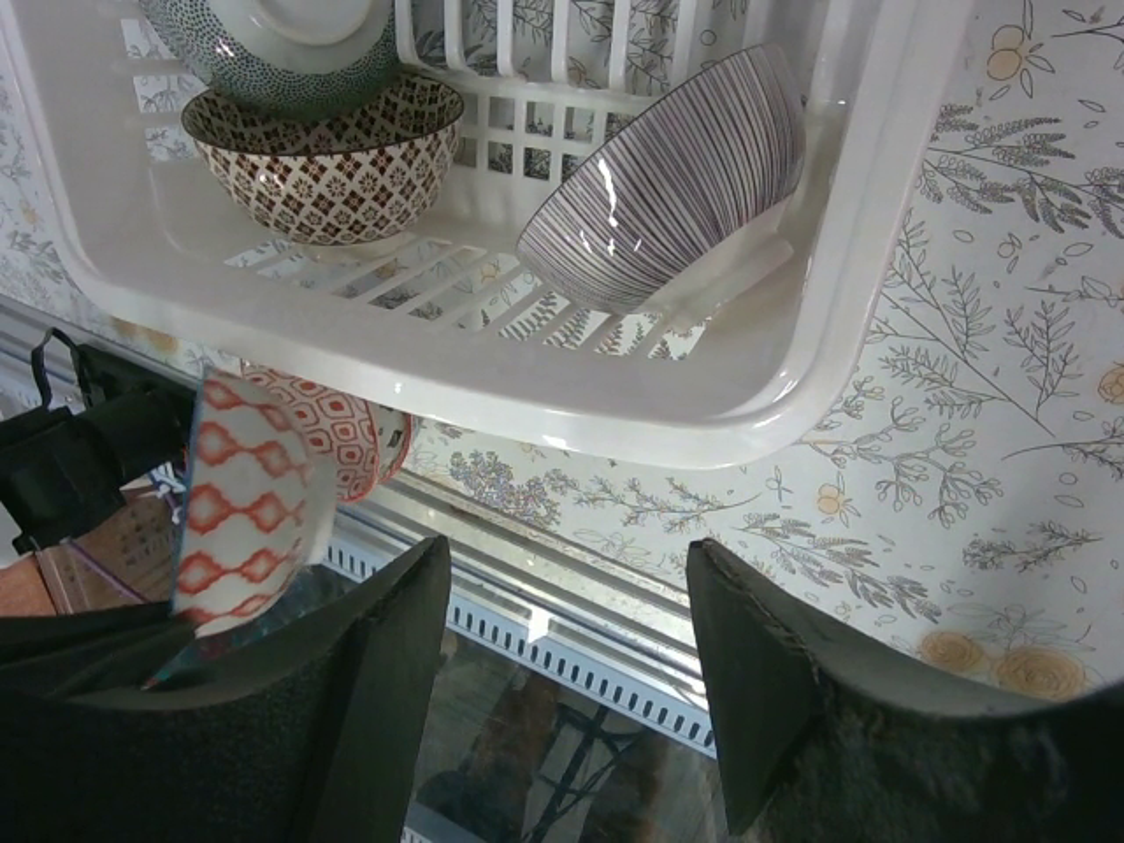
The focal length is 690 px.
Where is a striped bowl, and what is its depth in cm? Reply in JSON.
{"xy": [668, 176], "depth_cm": 19.9}
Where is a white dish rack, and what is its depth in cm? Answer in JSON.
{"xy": [580, 413], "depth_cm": 21.4}
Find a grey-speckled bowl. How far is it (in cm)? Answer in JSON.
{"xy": [264, 36], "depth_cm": 25.5}
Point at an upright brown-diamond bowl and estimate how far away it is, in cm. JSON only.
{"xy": [325, 167], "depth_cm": 25.5}
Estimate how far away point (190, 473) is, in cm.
24.2
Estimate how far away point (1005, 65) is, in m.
0.248
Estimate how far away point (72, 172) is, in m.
0.273
